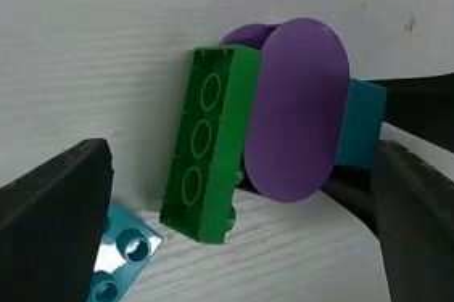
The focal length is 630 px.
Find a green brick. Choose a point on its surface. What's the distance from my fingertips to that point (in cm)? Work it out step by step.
Where the fingertips would meet: at (249, 153), depth ≈ 14.9 cm
Green brick: at (197, 211), depth ≈ 19.9 cm
Ahead = object depth − fingertip depth = 19.9 − 14.9 = 5.0 cm
Right of the fingertips ≈ -1.8 cm
Down from the fingertips ≈ 2.4 cm
Total distance = √(ahead² + right² + down²) = √(5.0² + (-1.8)² + 2.4²) = 5.8 cm
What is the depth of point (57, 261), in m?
0.110
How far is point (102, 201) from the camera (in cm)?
14.1
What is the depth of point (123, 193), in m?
0.219
